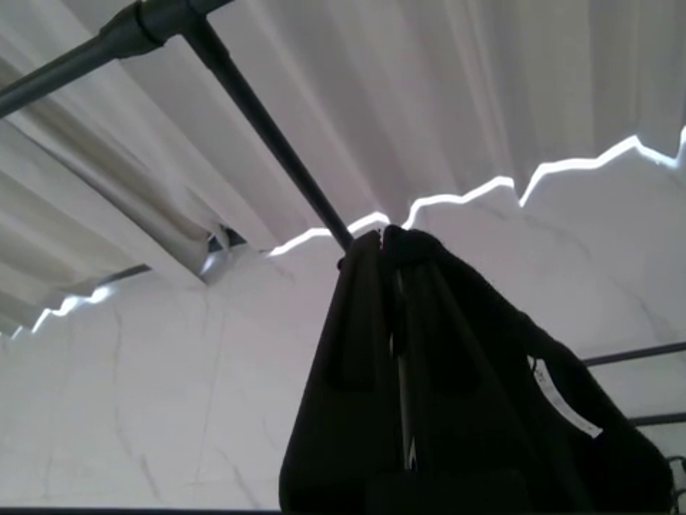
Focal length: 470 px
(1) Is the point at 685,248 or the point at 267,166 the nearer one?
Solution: The point at 685,248.
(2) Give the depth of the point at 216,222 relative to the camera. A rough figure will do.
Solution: 6 feet.
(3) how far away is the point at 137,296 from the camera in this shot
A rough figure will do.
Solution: 6 feet.
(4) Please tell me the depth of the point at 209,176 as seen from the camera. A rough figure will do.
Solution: 5 feet.
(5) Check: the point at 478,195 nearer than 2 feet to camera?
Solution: Nope.
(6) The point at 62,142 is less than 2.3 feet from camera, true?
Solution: Nope.
